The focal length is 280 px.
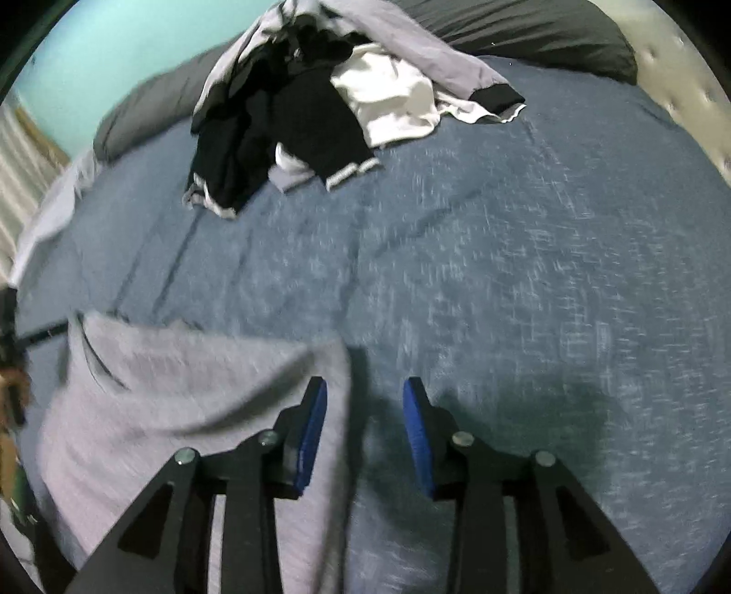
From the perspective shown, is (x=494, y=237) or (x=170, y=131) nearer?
(x=494, y=237)

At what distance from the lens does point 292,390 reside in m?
0.159

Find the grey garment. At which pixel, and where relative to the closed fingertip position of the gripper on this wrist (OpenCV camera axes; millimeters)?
(182, 365), offset (-135, 6, 44)

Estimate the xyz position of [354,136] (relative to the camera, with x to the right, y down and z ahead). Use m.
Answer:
(-0.009, -0.175, 0.245)

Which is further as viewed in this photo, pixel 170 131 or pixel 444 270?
pixel 170 131

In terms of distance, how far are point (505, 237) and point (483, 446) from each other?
0.159 meters

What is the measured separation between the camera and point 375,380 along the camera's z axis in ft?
0.521

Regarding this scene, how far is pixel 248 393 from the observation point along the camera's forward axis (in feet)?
0.514

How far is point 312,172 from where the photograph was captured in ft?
0.861

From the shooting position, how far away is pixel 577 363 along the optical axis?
12.7 cm

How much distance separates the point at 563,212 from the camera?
17.7cm

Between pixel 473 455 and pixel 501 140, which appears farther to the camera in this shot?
pixel 501 140

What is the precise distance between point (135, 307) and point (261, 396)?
0.225 m

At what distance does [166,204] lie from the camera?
1.118 ft

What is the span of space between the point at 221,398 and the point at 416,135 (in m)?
0.310

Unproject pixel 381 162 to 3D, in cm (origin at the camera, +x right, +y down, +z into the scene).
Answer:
(1.8, -14.5, 25.1)

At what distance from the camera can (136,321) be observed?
232 mm

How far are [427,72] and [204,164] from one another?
0.305 metres
